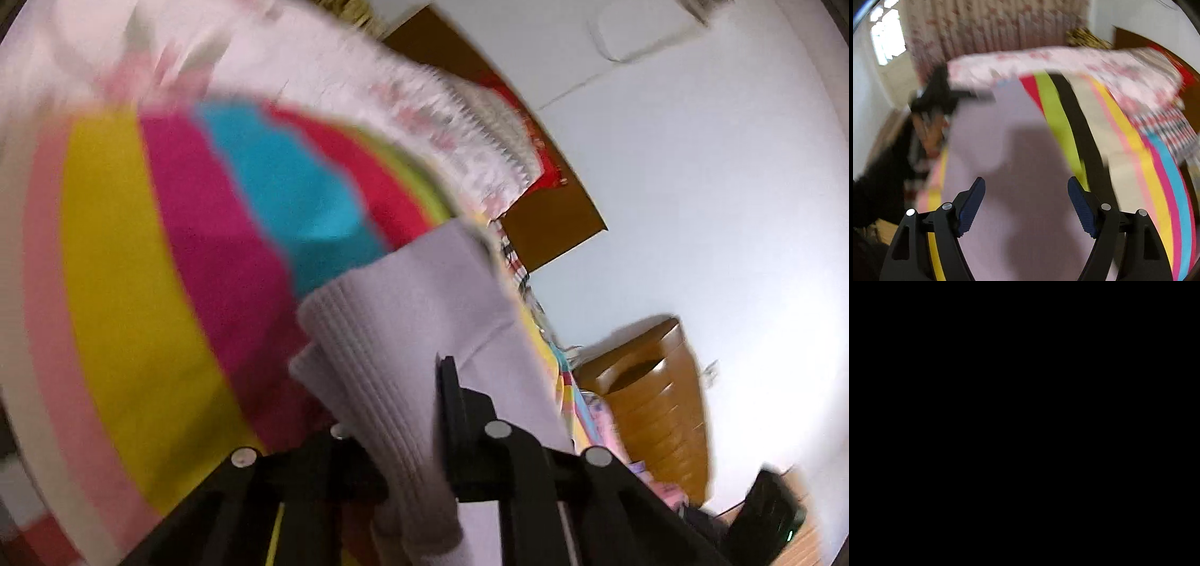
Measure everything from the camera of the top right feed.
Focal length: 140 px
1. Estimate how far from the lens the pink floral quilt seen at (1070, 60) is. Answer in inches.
It's about 32.7 in away.
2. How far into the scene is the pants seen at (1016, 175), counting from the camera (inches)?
9.1 in.
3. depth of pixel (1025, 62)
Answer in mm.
About 637 mm.
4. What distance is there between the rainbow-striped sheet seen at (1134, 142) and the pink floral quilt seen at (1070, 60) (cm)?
Best guess: 82.4 cm.
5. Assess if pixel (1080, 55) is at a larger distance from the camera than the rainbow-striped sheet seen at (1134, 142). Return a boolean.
true
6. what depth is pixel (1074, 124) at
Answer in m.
Depth: 0.286 m.
